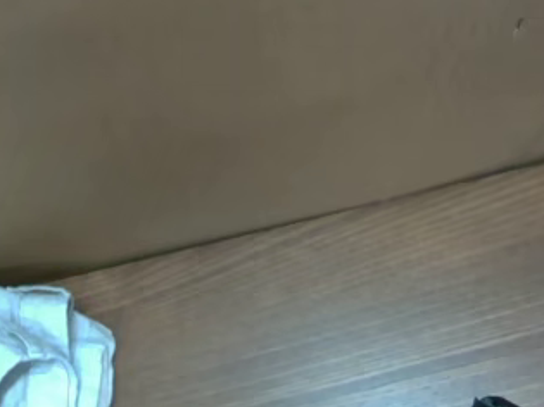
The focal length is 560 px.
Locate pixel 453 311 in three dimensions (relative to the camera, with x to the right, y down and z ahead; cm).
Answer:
(16.2, 9.8, 52.9)

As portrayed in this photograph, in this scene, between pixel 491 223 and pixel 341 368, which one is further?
pixel 491 223

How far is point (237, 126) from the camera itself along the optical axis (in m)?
0.395

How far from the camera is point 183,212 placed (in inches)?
19.43

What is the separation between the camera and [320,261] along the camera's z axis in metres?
0.557

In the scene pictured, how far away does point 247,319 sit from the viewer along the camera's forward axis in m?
0.527

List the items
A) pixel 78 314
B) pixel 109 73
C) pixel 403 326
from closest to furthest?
pixel 109 73 < pixel 78 314 < pixel 403 326

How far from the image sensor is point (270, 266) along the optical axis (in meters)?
0.556

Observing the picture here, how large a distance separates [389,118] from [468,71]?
0.062 metres

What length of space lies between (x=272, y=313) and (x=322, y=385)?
79 millimetres

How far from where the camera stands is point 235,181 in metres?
0.465

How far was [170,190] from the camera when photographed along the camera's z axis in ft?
1.480

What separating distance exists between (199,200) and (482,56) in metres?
0.239

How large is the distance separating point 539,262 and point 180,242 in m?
0.338

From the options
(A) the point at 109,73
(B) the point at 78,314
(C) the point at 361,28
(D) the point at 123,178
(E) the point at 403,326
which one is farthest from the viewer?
(E) the point at 403,326

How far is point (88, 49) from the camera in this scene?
292mm

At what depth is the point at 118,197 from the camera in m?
0.439

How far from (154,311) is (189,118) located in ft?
0.776

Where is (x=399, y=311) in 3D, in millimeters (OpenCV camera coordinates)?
(115, 99, 530)

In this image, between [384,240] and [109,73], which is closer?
[109,73]

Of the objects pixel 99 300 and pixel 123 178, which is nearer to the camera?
pixel 123 178

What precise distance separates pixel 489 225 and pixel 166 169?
0.331 metres

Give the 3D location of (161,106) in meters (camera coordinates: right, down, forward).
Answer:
(-0.070, -0.061, 0.350)
